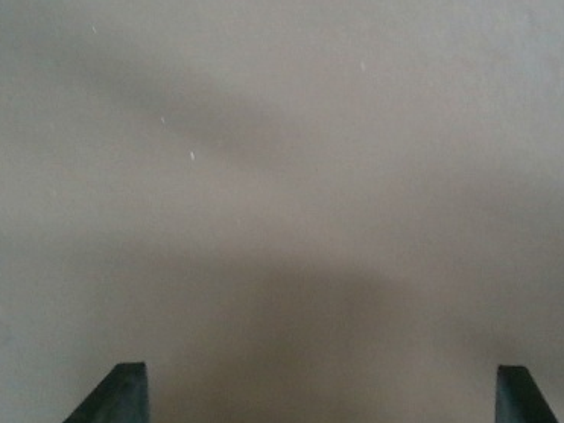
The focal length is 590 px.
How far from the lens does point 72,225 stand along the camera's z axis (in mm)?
369

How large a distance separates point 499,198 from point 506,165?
0.021 meters

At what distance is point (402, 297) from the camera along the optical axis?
1.210ft

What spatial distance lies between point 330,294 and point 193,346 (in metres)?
0.095

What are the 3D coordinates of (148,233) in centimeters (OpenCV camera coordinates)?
(-7.8, 1.3, 36.7)

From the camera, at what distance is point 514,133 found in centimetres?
32.5

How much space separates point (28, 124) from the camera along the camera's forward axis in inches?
13.71

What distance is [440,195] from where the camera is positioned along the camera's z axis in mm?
343

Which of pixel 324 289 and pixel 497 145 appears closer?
pixel 497 145

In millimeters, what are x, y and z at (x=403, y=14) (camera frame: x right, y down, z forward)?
(66, -107, 308)

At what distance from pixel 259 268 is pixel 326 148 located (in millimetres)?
87

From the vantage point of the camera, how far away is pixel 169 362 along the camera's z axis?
0.399 metres

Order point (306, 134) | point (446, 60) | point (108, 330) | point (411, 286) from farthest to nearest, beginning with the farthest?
point (108, 330)
point (411, 286)
point (306, 134)
point (446, 60)

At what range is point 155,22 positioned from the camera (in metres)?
0.322

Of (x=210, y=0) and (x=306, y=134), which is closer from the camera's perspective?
(x=210, y=0)

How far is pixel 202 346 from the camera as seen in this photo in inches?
15.45

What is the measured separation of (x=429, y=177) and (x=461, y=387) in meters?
0.151

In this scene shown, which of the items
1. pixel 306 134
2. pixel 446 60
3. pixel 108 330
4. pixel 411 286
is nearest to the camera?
pixel 446 60

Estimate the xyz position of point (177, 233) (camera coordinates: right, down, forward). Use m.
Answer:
(-0.061, 0.013, 0.365)

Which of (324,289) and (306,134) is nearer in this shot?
(306,134)

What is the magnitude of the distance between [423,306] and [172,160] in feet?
0.584

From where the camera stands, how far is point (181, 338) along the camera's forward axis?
39.2 centimetres

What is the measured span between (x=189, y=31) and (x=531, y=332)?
28.0 cm
